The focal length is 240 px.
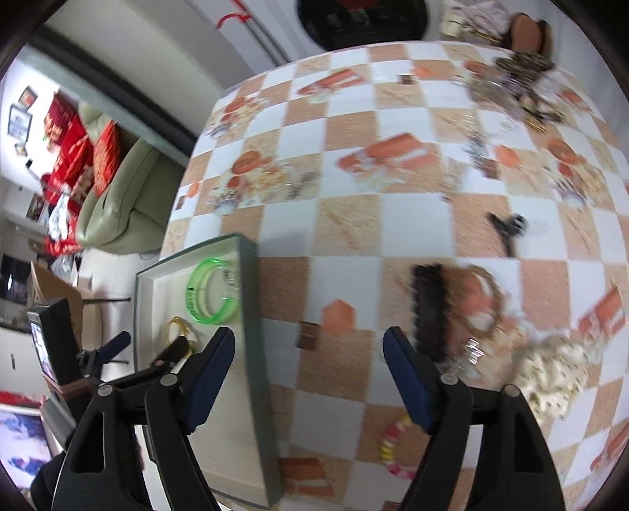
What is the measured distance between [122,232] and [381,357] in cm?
113.9

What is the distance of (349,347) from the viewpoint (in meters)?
0.20

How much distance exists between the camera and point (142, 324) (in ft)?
0.95

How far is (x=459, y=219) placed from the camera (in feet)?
0.60

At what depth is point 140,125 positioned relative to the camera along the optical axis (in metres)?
0.64

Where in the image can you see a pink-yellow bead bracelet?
(393, 440)

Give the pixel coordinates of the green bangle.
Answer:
(214,293)

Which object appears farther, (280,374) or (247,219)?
(247,219)

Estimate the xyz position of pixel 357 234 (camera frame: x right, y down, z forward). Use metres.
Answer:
(0.045, -0.031, 0.221)

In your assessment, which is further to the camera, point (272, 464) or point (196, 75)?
point (196, 75)

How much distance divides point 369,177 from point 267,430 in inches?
10.65

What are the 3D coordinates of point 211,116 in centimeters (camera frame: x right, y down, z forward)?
(-19.8, -31.2, 39.6)

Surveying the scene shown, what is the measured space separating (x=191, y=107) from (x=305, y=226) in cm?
88.4

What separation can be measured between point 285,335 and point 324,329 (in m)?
0.04

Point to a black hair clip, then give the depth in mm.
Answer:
(507, 228), 162 mm

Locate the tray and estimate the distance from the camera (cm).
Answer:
(252,315), 22.3 cm

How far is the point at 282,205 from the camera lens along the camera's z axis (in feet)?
0.86

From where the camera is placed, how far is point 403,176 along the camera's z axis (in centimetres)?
21.5

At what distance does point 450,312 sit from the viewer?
6.75 inches

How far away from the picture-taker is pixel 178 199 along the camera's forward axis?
0.36 metres

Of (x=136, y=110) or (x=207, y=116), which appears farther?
(x=207, y=116)
